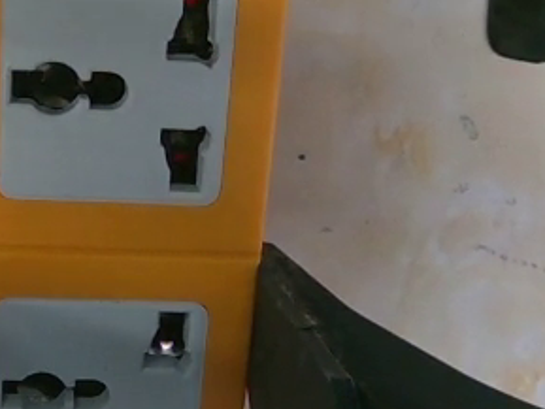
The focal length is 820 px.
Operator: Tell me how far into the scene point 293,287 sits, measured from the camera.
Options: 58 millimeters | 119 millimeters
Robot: 119 millimeters
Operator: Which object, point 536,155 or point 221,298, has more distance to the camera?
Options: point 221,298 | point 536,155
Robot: point 536,155
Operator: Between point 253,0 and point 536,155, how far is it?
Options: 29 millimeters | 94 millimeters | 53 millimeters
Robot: 94 millimeters
